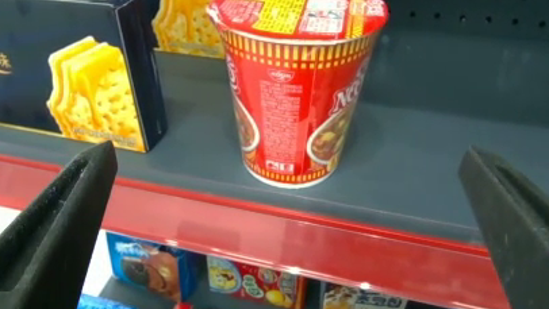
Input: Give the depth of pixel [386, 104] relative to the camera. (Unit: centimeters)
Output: 34 cm from the camera.
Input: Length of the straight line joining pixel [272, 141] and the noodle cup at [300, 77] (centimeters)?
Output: 5 cm
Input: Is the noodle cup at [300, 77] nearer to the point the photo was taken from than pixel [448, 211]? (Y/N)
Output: Y
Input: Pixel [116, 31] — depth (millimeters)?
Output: I'd say 244 mm.
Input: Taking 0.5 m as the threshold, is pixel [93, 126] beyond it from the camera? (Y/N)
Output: N
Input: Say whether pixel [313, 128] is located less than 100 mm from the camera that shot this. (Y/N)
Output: N
